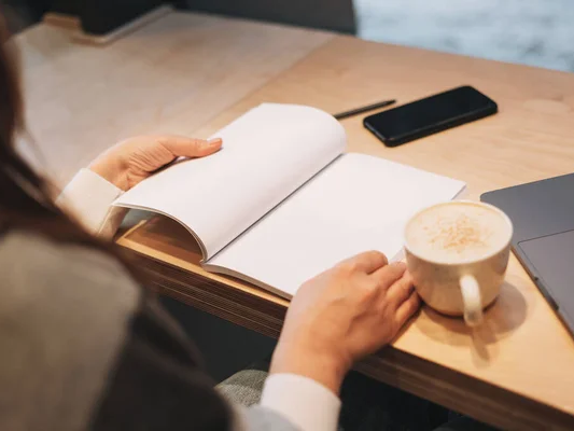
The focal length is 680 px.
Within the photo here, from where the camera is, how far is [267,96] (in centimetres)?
121

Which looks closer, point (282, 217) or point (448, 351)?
point (448, 351)

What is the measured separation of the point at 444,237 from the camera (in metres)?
0.68

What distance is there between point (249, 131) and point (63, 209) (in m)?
0.51

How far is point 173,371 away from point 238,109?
2.53 feet

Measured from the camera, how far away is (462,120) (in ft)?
3.29

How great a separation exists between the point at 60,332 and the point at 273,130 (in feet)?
1.89

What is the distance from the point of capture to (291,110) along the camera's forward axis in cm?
101

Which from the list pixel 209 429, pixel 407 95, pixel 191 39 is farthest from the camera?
pixel 191 39

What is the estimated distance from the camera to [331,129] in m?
0.95

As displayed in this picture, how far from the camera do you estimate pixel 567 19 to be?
4.02 feet

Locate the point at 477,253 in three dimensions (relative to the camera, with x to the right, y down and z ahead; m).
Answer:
(0.18, 0.04, 0.64)

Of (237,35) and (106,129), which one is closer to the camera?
(106,129)

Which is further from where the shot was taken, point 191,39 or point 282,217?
point 191,39

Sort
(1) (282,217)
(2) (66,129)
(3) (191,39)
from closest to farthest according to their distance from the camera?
(1) (282,217)
(2) (66,129)
(3) (191,39)

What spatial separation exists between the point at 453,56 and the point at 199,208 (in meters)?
0.62

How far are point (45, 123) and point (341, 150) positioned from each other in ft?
2.27

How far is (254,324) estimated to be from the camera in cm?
81

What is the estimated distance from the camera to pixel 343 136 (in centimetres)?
96

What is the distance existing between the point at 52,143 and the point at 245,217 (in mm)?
602

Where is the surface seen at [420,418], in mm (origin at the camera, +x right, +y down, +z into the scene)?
(172, 261, 871)

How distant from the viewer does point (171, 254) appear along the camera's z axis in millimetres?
869

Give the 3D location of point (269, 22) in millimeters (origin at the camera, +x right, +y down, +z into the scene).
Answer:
(-43, -483, 1687)
